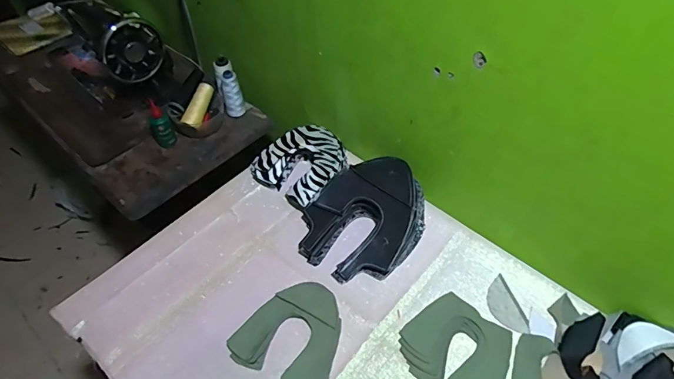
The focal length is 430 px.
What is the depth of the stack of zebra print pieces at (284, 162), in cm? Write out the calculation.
Opposite edges: (267, 187), (327, 129)
Physical size ~ 17.0 cm
Size in the image = sqrt((327 - 267)**2 + (187 - 129)**2) = 83 px
Distance = focal length * physical size / size in the image = 430 * 17.0 / 83 = 88.1 cm
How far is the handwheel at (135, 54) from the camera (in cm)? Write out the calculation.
Opposite edges: (131, 17), (131, 83)
Physical size ~ 14.2 cm
Size in the image = 83 - 17 = 66 px
Distance = focal length * physical size / size in the image = 430 * 14.2 / 66 = 92.5 cm
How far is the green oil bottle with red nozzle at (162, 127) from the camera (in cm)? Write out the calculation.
Opposite edges: (148, 99), (169, 147)
Physical size ~ 11.5 cm
Size in the image = sqrt((169 - 148)**2 + (147 - 99)**2) = 52 px
Distance = focal length * physical size / size in the image = 430 * 11.5 / 52 = 95.1 cm
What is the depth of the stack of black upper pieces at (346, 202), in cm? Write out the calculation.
Opposite edges: (303, 216), (424, 216)
Physical size ~ 22.2 cm
Size in the image = 424 - 303 = 121 px
Distance = focal length * physical size / size in the image = 430 * 22.2 / 121 = 78.9 cm
